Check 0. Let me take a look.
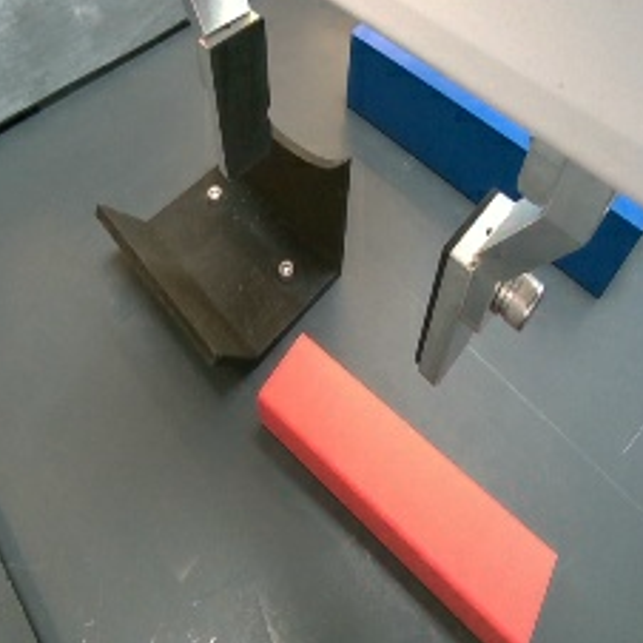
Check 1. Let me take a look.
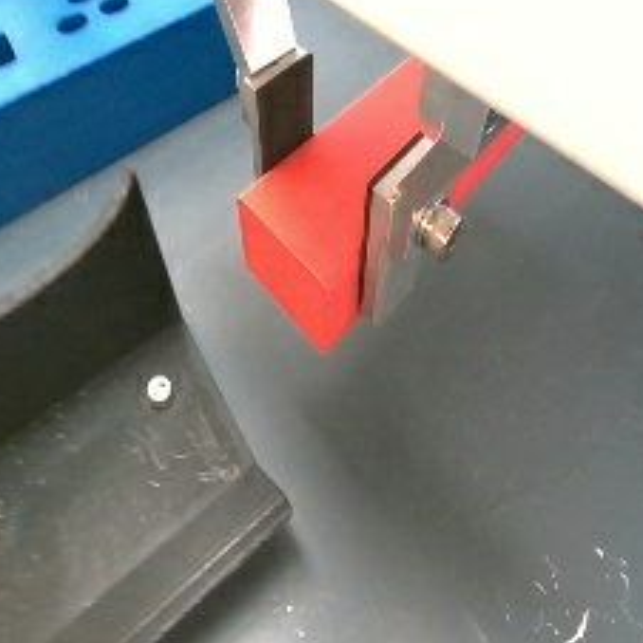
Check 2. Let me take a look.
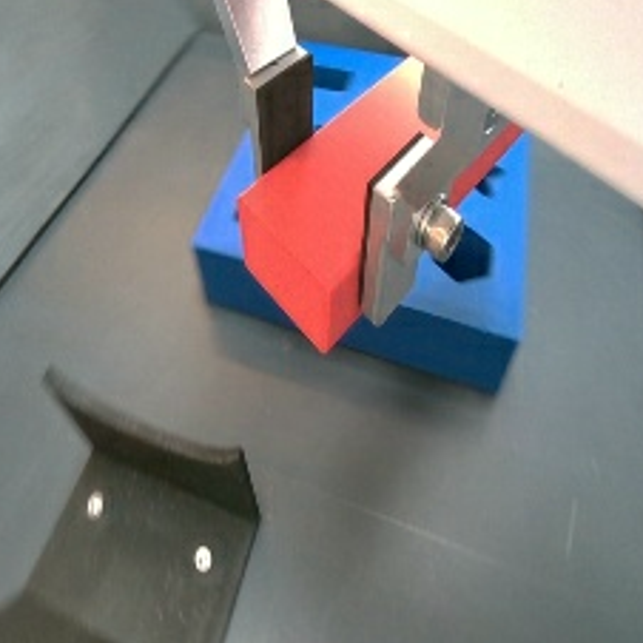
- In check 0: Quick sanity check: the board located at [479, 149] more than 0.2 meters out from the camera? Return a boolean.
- True
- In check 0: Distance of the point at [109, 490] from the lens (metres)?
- It's about 0.235 meters away.
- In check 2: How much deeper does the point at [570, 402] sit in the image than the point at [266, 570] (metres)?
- Approximately 0.050 meters.
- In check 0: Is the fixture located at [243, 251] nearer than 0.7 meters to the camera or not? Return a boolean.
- True
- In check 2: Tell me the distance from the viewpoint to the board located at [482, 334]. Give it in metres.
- It's roughly 0.283 meters from the lens.
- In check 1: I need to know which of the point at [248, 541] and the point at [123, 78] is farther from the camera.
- Probably the point at [123, 78].
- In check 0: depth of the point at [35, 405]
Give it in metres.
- Estimated at 0.255 meters.
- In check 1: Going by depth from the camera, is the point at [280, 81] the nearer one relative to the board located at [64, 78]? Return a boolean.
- True
